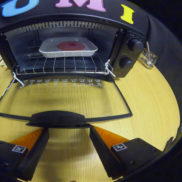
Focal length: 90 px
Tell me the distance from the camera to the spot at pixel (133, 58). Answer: Along the camera's viewing axis, the spot at pixel (133, 58) is 20.4 cm out.
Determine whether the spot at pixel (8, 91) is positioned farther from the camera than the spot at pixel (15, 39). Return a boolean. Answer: True
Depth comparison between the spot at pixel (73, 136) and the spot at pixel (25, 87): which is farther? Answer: Of the spot at pixel (73, 136) and the spot at pixel (25, 87), the camera is farther from the spot at pixel (25, 87).
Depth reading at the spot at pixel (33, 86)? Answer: The range from the camera to the spot at pixel (33, 86) is 19.7 cm.
